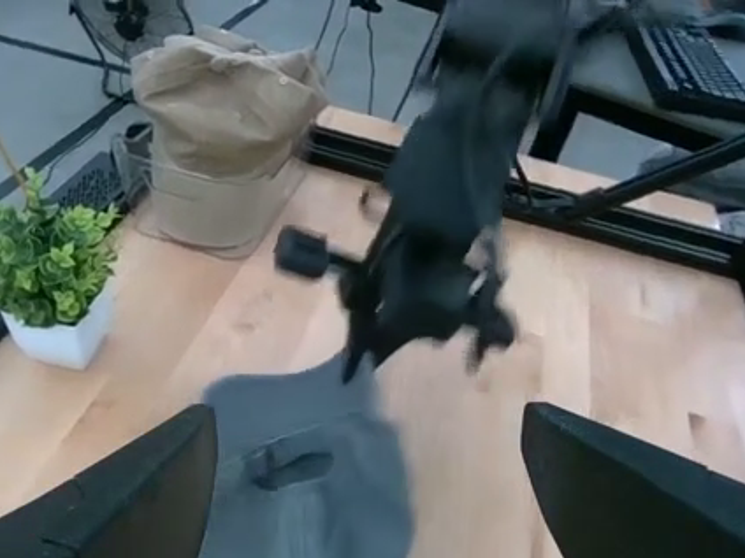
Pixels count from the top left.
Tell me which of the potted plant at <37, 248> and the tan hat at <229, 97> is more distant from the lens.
The farther one is the tan hat.
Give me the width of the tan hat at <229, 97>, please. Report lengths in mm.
185 mm wide.
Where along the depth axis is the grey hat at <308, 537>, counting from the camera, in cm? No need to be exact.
Close to 39 cm.
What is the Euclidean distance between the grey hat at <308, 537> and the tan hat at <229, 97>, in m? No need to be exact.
Around 0.43 m.
